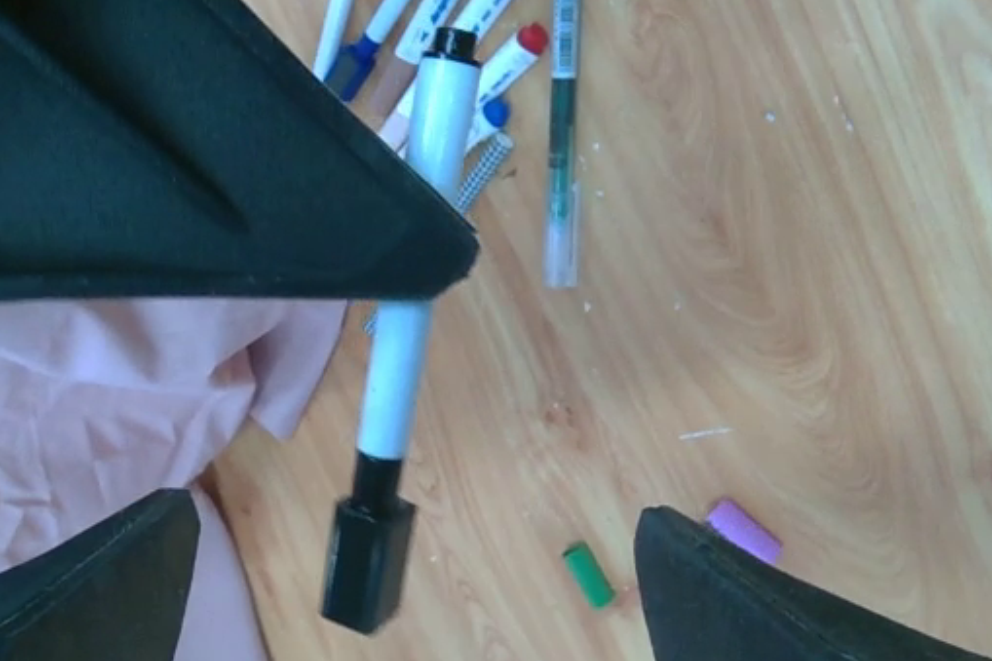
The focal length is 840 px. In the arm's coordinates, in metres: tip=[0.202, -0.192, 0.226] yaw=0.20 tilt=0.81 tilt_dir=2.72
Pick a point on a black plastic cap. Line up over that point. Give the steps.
Black plastic cap: pixel (369, 537)
Spot straight below the gripper: (412, 512)
Error right in the image ≈ -0.005 m
Error up in the image ≈ -0.005 m
Image right, in the arm's axes = (cos(yaw), sin(yaw)) = (cos(0.20), sin(0.20)) = (0.980, 0.199)
Image up, in the arm's axes = (-sin(yaw), cos(yaw)) = (-0.199, 0.980)
Move = error right * image right + error up * image up = -0.005 * (0.980, 0.199) + (-0.005) * (-0.199, 0.980) = (-0.004, -0.006) m
Goal = tip + move = (0.202, -0.192) + (-0.004, -0.006) = (0.198, -0.198) m
Distance to move = sqrt((-0.004)^2 + (-0.006)^2) = 0.007 m
Lined up to begin with (within 0.02 m)? 0.007 < 0.02, so yes
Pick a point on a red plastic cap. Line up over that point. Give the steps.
Red plastic cap: pixel (531, 38)
Spot straight below the gripper: (412, 512)
Error right in the image ≈ -0.117 m (as if seen from straight overhead; perspective puts the point's pixel right of the landing spot)
Error up in the image ≈ 0.073 m
Image right, in the arm's axes = (cos(yaw), sin(yaw)) = (cos(0.20), sin(0.20)) = (0.980, 0.199)
Image up, in the arm's axes = (-sin(yaw), cos(yaw)) = (-0.199, 0.980)
Move = error right * image right + error up * image up = -0.117 * (0.980, 0.199) + 0.073 * (-0.199, 0.980) = (-0.129, 0.048) m
Goal = tip + move = (0.202, -0.192) + (-0.129, 0.048) = (0.073, -0.144) m
Distance to move = sqrt((-0.129)^2 + 0.048^2) = 0.138 m
Lined up to begin with (within 0.02 m)? 0.138 >= 0.02, so no
